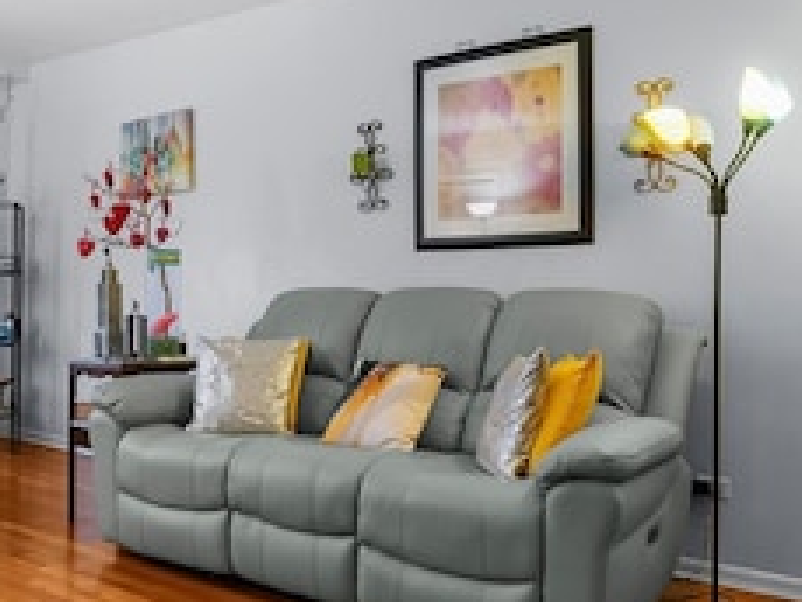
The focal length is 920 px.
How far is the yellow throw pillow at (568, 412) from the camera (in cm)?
280.3
